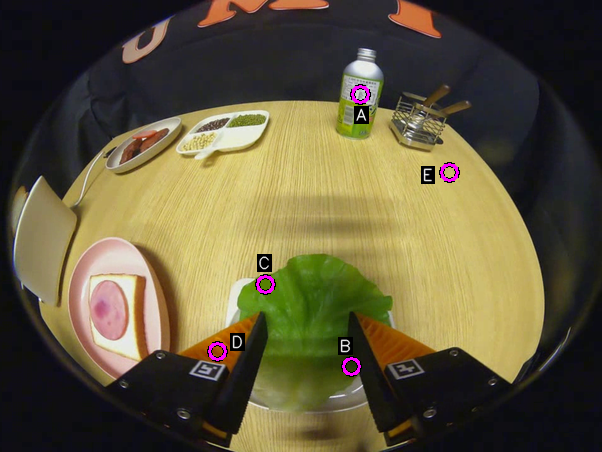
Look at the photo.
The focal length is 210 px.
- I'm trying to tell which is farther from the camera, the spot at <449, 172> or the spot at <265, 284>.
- The spot at <449, 172>
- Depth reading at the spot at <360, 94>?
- ~235 millimeters
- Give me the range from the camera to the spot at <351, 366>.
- ~110 millimeters
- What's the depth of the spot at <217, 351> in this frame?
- ~84 millimeters
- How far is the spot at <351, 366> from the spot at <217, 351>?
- ~92 millimeters
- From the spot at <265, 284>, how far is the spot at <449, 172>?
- ~353 millimeters
